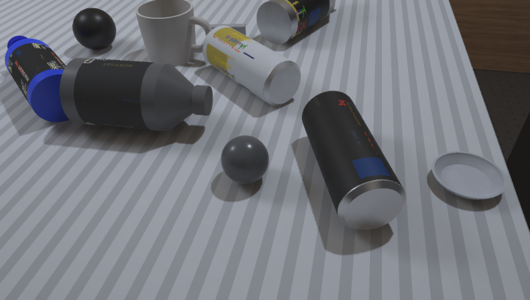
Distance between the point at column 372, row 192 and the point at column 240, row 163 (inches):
4.3 in
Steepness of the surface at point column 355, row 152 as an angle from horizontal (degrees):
11°
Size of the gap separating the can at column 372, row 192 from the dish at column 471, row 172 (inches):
1.9 in
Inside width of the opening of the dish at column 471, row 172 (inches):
2.2 in
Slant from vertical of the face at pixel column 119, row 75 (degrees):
63°
